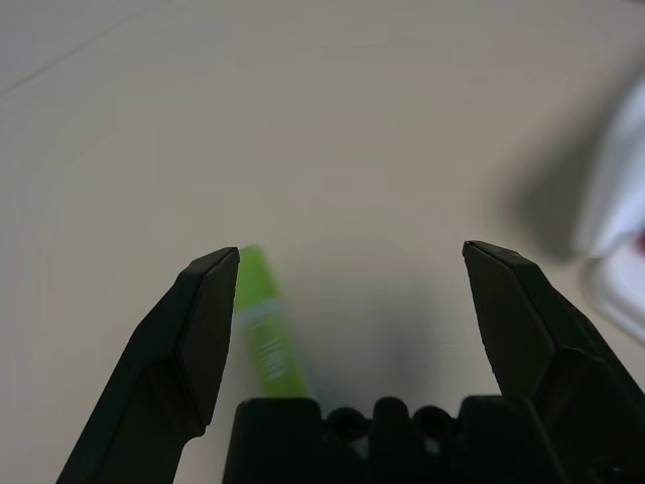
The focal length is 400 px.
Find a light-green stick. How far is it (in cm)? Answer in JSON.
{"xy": [265, 329], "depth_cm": 19.6}
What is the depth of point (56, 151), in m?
0.271
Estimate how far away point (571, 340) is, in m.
0.074
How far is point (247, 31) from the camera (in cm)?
31.4
